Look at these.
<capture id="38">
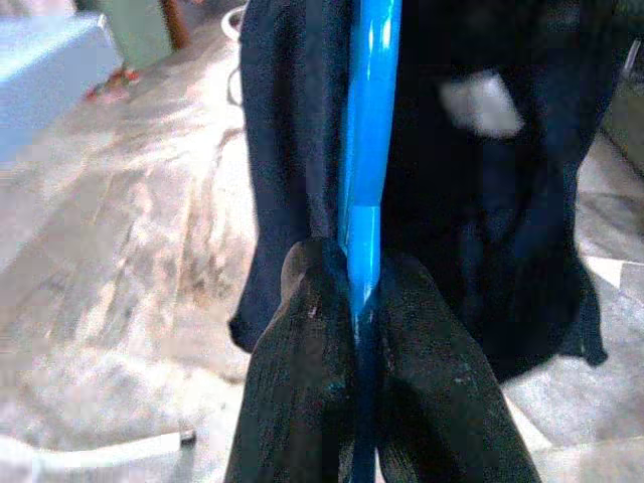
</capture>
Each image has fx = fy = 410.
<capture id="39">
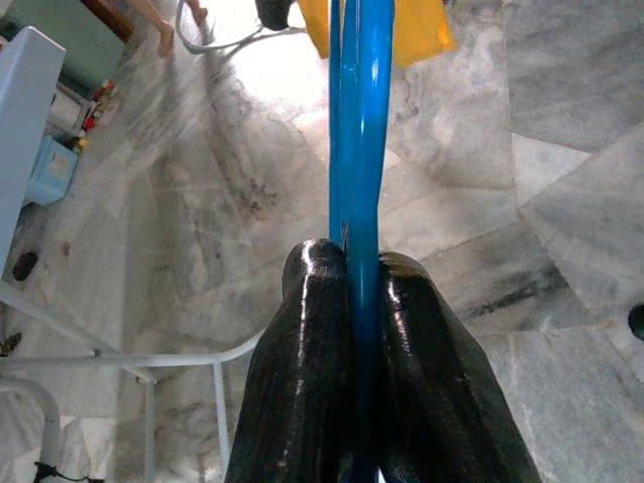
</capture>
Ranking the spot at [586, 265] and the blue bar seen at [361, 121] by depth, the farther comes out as the spot at [586, 265].
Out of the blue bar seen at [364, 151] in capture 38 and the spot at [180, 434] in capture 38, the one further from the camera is the spot at [180, 434] in capture 38.
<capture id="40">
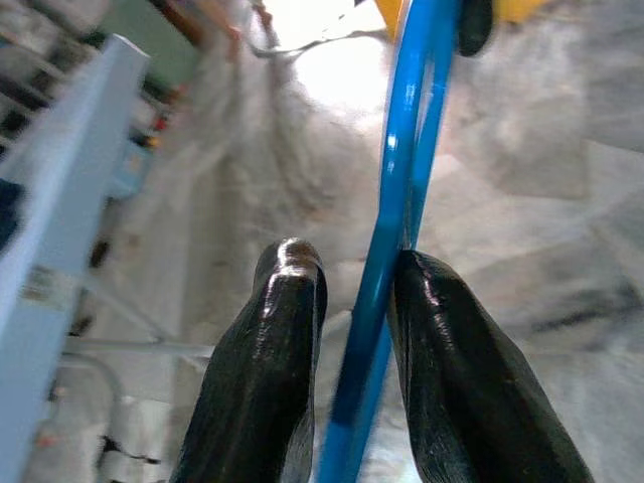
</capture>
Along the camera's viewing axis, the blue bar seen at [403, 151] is 3.4 inches out.
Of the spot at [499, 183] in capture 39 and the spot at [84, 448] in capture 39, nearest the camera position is the spot at [499, 183] in capture 39.
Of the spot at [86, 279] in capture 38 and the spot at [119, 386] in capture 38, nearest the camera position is the spot at [119, 386] in capture 38.
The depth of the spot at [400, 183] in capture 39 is 39.4 inches.
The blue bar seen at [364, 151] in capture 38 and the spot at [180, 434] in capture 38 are 34.0 inches apart.
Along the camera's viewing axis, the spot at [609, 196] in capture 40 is 31.3 inches out.
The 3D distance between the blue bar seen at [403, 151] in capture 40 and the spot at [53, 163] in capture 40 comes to 15.9 inches.
